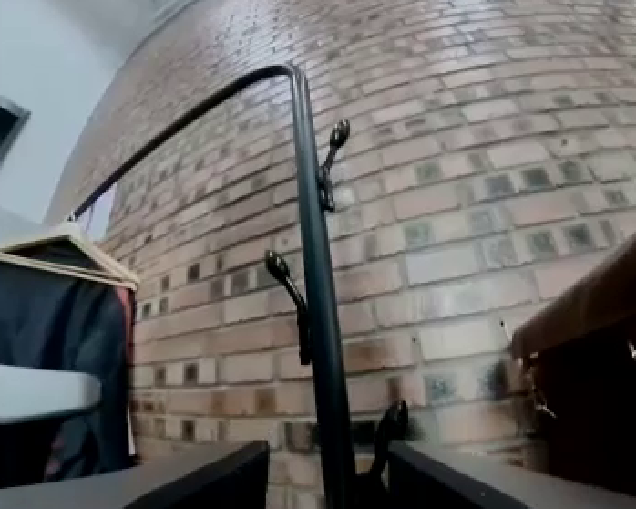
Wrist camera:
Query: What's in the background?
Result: A brick-patterned wall
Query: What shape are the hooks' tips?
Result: Rounded, like small knobs
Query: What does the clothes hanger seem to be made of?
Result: It seems to be made of light-coloured wood.
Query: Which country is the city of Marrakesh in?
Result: Morocco
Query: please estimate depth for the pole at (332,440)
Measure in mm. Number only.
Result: 165
